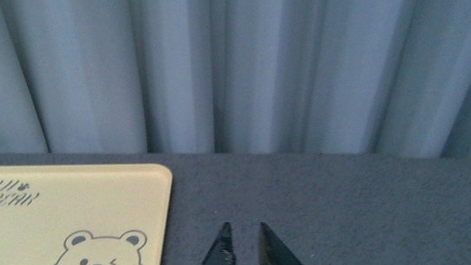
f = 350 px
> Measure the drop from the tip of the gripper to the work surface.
22.8 centimeters
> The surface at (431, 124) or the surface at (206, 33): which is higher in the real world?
the surface at (206, 33)
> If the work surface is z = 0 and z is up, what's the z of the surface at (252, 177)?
0.0 centimeters
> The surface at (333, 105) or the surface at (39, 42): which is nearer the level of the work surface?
the surface at (333, 105)
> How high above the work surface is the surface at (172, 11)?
22.0 centimeters
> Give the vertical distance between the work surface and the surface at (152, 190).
0.0 centimeters
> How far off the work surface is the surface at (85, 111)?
8.3 centimeters
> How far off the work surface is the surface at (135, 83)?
12.2 centimeters
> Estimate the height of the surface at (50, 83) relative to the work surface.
12.4 centimeters
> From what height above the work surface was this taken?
30.0 centimeters
